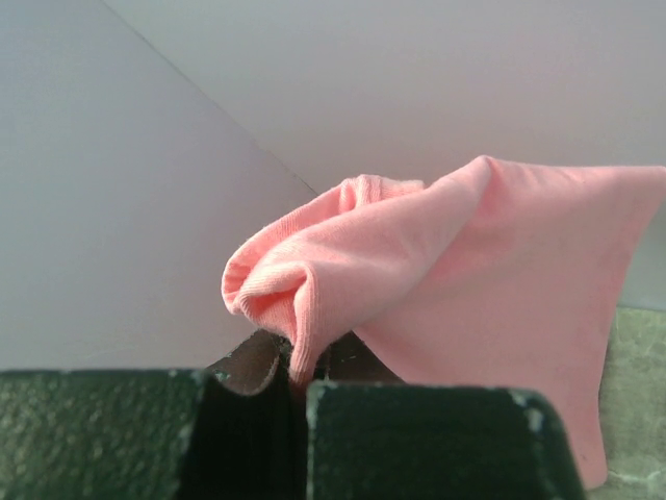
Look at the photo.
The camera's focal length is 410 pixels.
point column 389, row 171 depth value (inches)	16
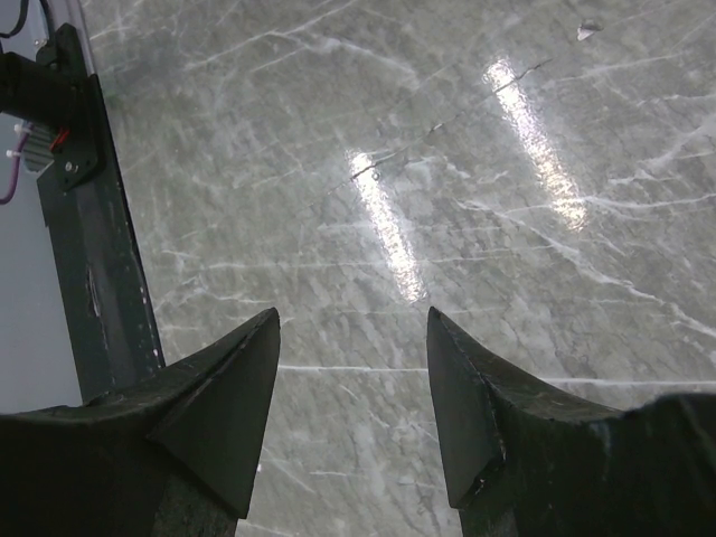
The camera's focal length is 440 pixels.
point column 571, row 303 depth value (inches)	10
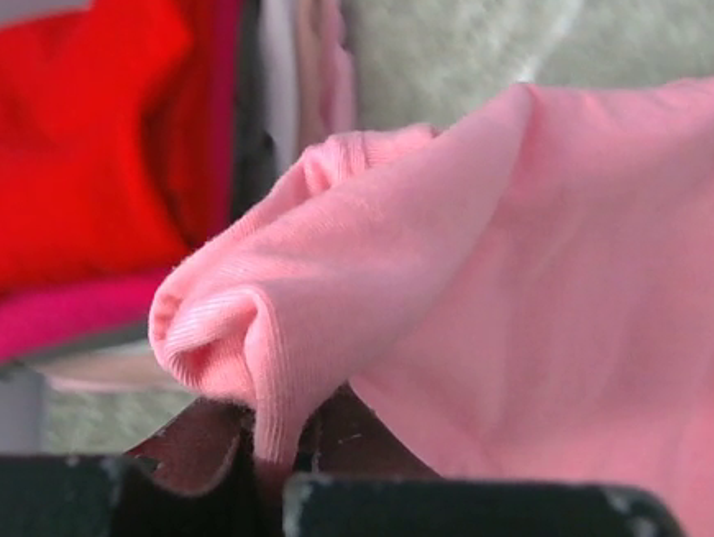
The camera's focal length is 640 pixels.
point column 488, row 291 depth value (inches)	7
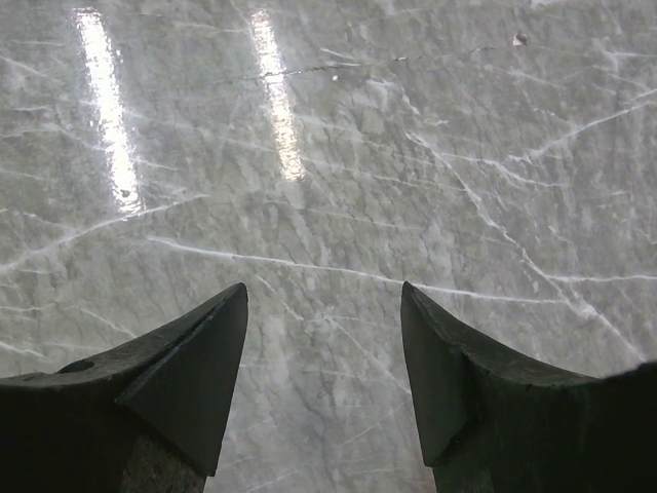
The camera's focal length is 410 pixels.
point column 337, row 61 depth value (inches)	12
